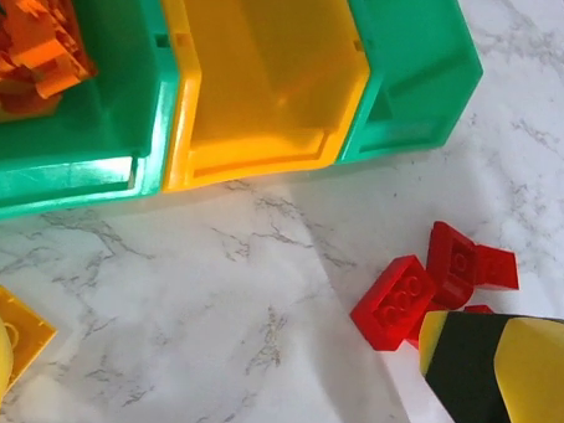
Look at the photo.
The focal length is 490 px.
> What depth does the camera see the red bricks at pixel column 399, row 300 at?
Around 0.340 metres.
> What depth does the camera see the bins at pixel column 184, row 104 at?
Around 0.213 metres.
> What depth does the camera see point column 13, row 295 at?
Around 0.199 metres.
